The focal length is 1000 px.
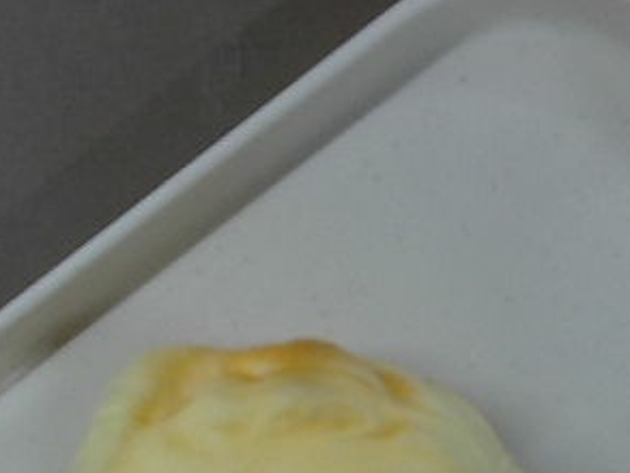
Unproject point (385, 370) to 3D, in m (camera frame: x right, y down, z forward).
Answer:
(0.010, 0.019, 0.139)

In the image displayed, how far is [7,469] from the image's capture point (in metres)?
0.157

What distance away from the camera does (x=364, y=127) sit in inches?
6.44

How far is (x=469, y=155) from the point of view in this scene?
16.5 cm

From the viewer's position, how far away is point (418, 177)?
16.4cm

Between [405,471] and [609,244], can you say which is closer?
[405,471]

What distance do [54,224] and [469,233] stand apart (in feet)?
0.219

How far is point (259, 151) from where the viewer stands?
0.512 ft

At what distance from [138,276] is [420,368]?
4.8 cm

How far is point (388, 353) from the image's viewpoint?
164 millimetres

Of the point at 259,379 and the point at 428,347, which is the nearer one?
the point at 259,379

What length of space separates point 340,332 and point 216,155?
0.035 metres

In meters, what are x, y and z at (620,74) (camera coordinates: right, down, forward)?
(0.047, -0.025, 0.165)

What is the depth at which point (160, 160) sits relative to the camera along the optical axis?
0.163 meters

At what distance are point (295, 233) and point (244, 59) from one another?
29mm

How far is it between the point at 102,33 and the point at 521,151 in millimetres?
69

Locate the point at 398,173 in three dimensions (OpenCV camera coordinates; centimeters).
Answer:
(1.3, -1.0, 16.4)

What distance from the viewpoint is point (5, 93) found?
6.29 inches

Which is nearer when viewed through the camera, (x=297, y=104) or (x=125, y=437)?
(x=125, y=437)

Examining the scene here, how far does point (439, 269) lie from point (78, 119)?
0.063 metres

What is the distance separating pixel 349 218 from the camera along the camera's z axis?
0.536 feet
